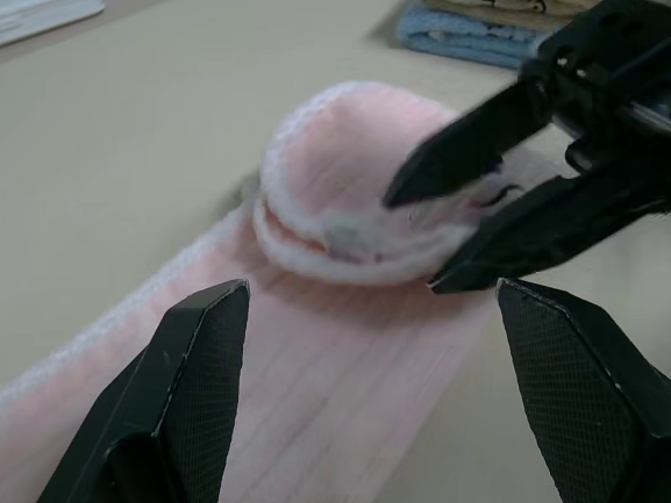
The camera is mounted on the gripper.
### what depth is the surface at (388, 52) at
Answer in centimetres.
37.6 cm

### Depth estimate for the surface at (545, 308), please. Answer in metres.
0.082 m

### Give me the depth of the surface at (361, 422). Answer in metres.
0.158 m

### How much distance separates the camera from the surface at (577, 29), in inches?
5.9 in

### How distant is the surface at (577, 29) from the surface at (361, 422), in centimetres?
15.0 cm

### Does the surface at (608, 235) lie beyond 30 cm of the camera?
No

